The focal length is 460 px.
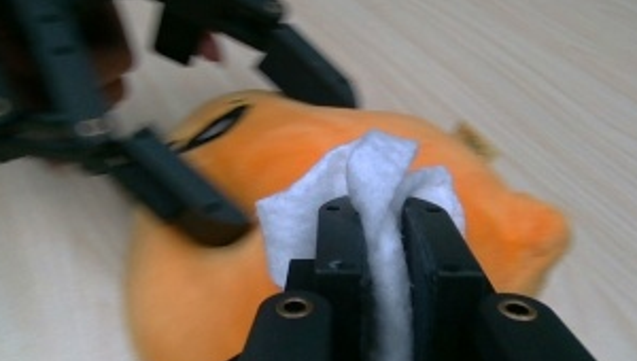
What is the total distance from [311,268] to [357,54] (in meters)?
0.264

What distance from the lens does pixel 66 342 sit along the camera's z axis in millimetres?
187

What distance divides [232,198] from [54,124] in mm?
52

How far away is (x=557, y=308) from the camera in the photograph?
20.1 centimetres

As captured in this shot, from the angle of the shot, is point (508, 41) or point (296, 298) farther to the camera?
point (508, 41)

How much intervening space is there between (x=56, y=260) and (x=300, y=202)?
6.48 inches

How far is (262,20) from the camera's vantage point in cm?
16.4

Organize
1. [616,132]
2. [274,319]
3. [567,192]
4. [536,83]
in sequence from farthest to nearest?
[536,83]
[616,132]
[567,192]
[274,319]

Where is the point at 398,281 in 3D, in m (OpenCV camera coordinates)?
(0.015, 0.019, 0.086)

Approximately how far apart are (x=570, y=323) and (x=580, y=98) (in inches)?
6.60

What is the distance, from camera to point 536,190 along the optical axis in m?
0.246

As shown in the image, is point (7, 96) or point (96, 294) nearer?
point (7, 96)

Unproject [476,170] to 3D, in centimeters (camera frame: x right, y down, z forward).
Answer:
(4.3, -0.3, 12.5)

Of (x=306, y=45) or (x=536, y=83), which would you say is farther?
(x=536, y=83)

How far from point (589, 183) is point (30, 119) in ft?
0.851

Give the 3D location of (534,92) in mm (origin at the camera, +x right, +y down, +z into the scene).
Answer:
(143, -58, 303)

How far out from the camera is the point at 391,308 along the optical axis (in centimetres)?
8.3

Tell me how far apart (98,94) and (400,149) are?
0.082 meters

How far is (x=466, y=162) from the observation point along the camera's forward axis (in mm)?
126

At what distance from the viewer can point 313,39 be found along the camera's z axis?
0.335 meters

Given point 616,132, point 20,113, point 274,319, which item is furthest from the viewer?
point 616,132

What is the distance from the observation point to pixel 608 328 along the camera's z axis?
0.641 feet

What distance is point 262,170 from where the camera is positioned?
0.115 m
